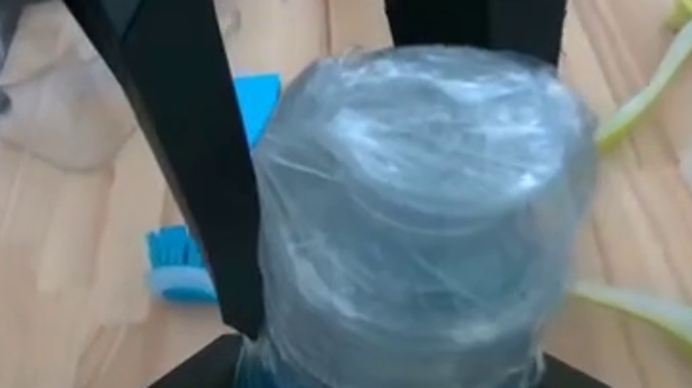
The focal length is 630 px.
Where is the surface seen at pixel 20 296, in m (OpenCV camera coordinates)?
(-0.242, 0.076, 0.440)

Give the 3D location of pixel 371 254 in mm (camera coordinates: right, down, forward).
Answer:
(3, 7, 69)

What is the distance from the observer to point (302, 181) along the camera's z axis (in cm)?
7.2

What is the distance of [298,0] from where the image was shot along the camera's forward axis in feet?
2.00

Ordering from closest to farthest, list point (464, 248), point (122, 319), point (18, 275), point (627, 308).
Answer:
point (464, 248) → point (627, 308) → point (122, 319) → point (18, 275)

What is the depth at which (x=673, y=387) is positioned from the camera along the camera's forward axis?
344 millimetres

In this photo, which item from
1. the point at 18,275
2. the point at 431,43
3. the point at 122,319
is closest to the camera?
the point at 431,43

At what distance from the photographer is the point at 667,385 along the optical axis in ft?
1.13

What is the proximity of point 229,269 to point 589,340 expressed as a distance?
340 mm

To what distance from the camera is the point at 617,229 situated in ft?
1.34

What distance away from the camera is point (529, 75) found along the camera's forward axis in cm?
8.0

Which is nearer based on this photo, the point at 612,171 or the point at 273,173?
the point at 273,173

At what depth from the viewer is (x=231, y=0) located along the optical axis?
62.8 cm

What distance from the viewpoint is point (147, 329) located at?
0.41 m

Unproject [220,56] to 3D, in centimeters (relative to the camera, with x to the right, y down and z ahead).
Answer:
(-1.4, -1.5, 7.1)

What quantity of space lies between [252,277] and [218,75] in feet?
0.08

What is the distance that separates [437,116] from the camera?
3.00 inches

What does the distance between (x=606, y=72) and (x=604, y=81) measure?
10 millimetres

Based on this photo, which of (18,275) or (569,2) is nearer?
(18,275)

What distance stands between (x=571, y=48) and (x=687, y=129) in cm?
11.2

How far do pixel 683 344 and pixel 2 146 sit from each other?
550mm

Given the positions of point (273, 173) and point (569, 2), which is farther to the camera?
point (569, 2)

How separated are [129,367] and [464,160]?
0.38 metres
